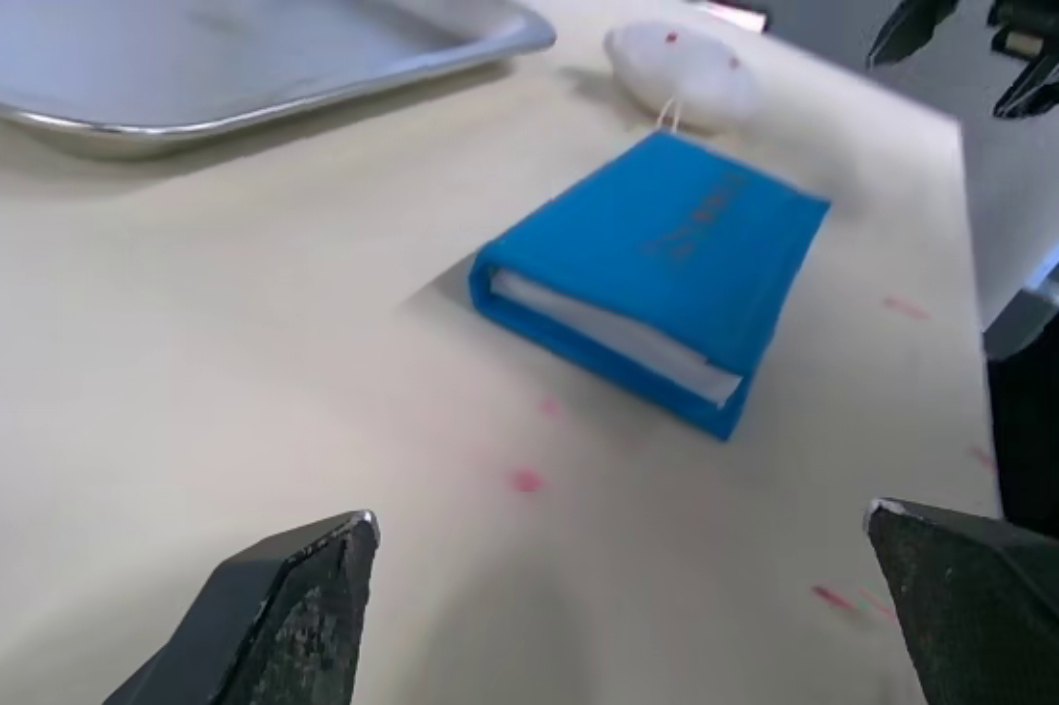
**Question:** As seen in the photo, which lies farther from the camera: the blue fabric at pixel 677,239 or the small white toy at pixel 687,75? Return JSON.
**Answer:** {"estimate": "small white toy"}

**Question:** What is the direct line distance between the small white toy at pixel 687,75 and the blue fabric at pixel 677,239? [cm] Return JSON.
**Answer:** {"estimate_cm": 18.2}

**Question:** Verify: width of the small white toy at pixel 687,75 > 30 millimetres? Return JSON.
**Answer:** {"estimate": true}

